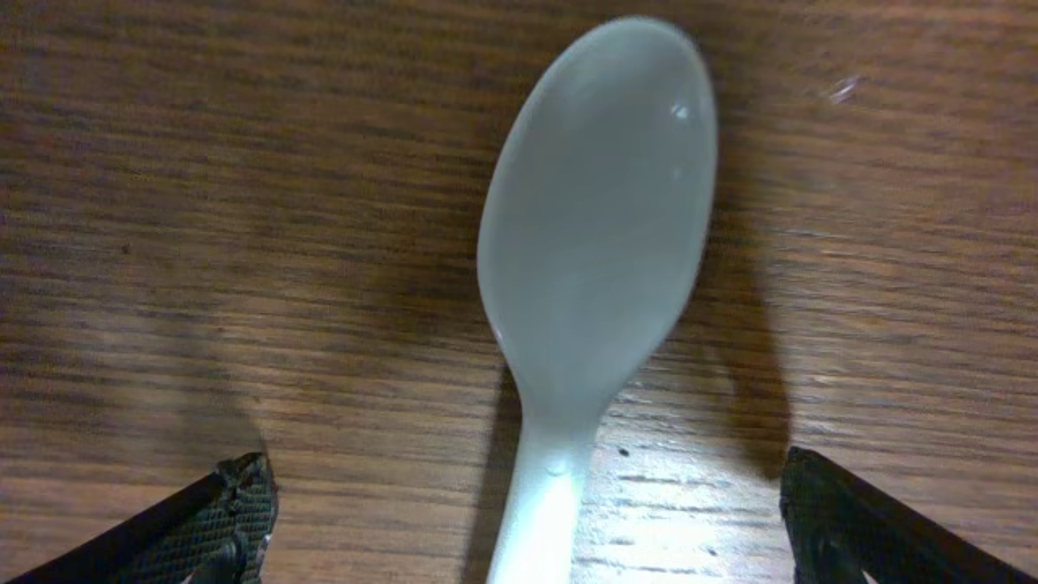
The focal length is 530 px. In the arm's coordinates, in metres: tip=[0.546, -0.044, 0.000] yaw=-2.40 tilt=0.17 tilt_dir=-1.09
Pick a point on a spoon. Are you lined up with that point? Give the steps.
Spoon: at (600, 197)
Spot straight below the gripper: (513, 483)
Error right in the image ≈ 0.013 m
Error up in the image ≈ 0.051 m
Image right, in the arm's axes = (cos(yaw), sin(yaw)) = (cos(-2.40), sin(-2.40)) = (-0.737, -0.675)
Image up, in the arm's axes = (-sin(yaw), cos(yaw)) = (0.675, -0.737)
Move = error right × image right + error up × image up = 0.013 × (-0.737, -0.675) + 0.051 × (0.675, -0.737) = (0.025, -0.046) m
Goal = tip + move = (0.546, -0.044) + (0.025, -0.046) = (0.571, -0.090) m
Length of the move = √(0.025² + (-0.046)²) = 0.052 m
Lined up (within 0.02 m)? 0.052 ≥ 0.02, so no
